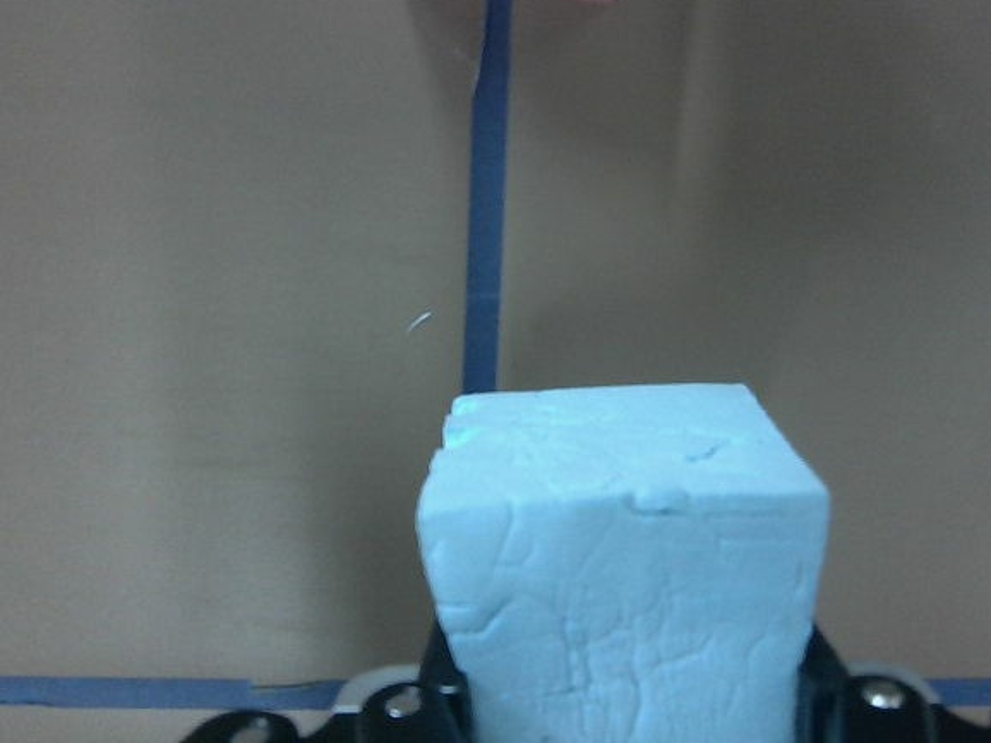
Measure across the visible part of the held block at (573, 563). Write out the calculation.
True size ≈ 5.9 cm
Opposite edges: (424, 563), (823, 563)
Apparent size = 823 - 424 = 399 px
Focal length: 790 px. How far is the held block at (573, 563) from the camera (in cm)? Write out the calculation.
Depth = focal length * true size / apparent size = 790 * 5.9 / 399 = 11.7 cm
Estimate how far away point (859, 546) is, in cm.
24.3
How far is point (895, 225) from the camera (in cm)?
22.9
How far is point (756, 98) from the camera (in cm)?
22.1
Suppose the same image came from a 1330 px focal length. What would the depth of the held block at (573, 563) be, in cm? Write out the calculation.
Depth = focal length * true size / apparent size = 1330 * 5.9 / 399 = 19.7 cm
